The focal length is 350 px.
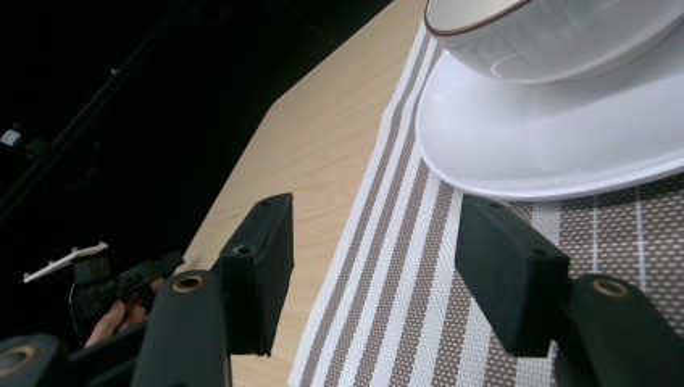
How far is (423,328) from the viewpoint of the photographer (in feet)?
0.525

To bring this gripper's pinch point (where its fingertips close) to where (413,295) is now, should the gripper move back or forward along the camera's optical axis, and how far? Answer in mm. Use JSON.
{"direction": "forward", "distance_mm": 62}

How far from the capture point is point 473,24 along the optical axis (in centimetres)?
12.8

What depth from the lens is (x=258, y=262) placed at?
7.1 centimetres

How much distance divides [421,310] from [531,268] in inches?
4.21

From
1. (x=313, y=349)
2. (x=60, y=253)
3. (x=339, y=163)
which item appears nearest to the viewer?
(x=313, y=349)

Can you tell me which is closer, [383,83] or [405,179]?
[405,179]

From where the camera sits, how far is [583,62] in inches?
5.05

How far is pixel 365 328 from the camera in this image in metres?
0.188

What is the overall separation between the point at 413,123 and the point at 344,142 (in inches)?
4.01

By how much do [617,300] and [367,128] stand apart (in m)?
0.282

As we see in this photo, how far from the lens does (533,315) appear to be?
0.070m

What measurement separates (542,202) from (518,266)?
0.300 ft

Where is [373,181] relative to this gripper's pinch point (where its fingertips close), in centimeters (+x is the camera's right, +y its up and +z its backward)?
(1.5, 1.6, -15.4)

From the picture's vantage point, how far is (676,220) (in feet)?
0.360

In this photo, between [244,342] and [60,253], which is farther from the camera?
[60,253]

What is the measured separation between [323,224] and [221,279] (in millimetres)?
221

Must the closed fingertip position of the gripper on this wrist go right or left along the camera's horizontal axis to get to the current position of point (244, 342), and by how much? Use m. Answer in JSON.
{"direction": "left", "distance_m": 0.030}

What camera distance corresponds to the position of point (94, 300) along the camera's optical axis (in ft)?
1.376

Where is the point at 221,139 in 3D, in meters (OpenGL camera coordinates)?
(-0.471, 0.212, -1.380)

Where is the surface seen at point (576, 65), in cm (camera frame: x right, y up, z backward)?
(8.8, 4.8, -13.0)

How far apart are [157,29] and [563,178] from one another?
146.6cm

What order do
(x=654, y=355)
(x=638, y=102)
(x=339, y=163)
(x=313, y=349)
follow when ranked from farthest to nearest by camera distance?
1. (x=339, y=163)
2. (x=313, y=349)
3. (x=638, y=102)
4. (x=654, y=355)

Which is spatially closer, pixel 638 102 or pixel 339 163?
pixel 638 102

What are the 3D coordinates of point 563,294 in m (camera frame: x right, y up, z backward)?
(0.044, -0.020, -0.069)

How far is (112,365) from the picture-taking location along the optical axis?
0.063m

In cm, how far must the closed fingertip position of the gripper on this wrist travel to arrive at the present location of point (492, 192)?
6.5
